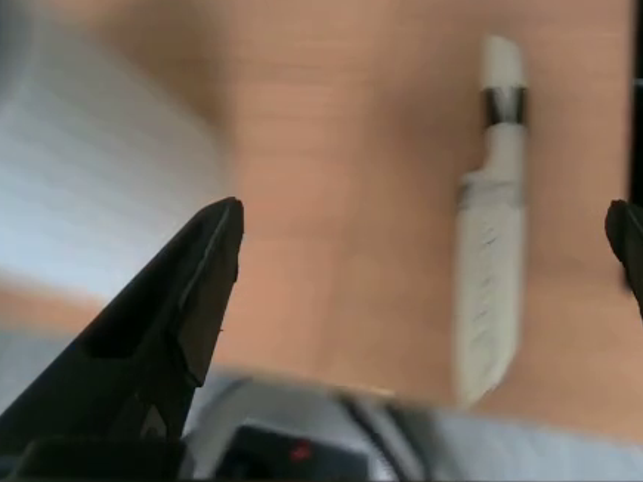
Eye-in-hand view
Kindly provide the distance between the holder near [55, 153] and the knife near [495, 256]. I need it in metres. Digits only.
Answer: 0.258
What would you say the width of the knife near [495, 256] is (metres)? Digits only.
Answer: 0.044
depth from camera for the knife near [495, 256]
I need it in metres. Digits only.
Answer: 0.326
Guess the length of the knife near [495, 256]. I need it in metres. Digits only.
Answer: 0.262
